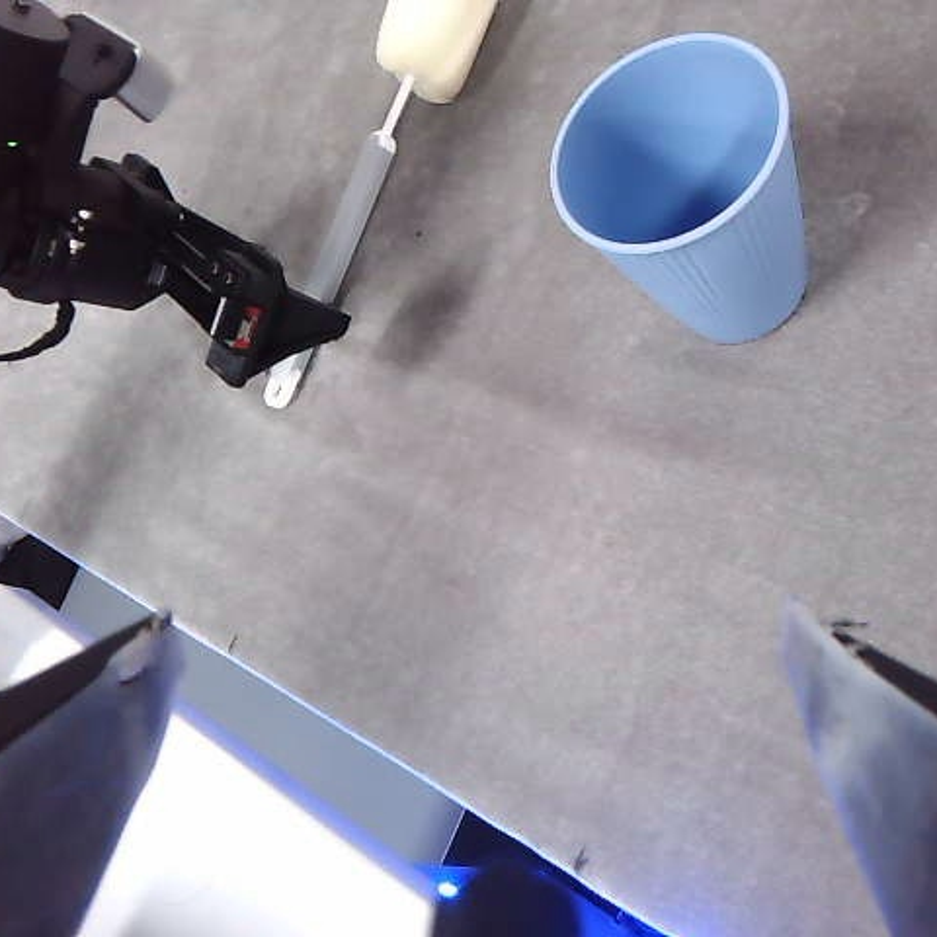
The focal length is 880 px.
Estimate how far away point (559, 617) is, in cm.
38.4
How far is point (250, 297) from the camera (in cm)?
38.1
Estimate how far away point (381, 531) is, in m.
0.44
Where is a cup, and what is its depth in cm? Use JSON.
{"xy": [674, 170], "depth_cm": 36.5}
